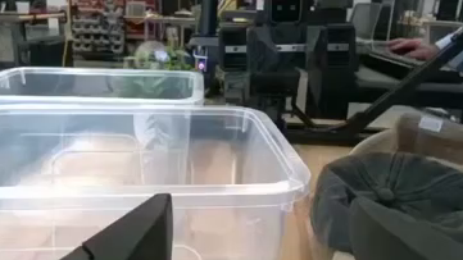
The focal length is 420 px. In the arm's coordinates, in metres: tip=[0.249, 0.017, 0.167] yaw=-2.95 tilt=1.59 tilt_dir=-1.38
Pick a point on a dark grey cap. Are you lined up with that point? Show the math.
Dark grey cap: pixel (400, 182)
Spot straight below the gripper: below the picture
Offset right in the picture ≈ 0.165 m
Offset up in the picture ≈ 0.284 m
Picture right, in the arm's axes = (cos(yaw), sin(yaw)) = (cos(-2.95), sin(-2.95)) = (-0.982, -0.190)
Picture up, in the arm's axes = (-sin(yaw), cos(yaw)) = (0.190, -0.982)
Move = offset right × picture right + offset up × picture up = 0.165 × (-0.982, -0.190) + 0.284 × (0.190, -0.982) = (-0.108, -0.310) m
Target = tip + move = (0.249, 0.017) + (-0.108, -0.310) = (0.141, -0.293) m
Distance to move = √((-0.108)² + (-0.310)²) = 0.328 m
Lined up (within 0.02 m)? 0.328 ≥ 0.02, so no
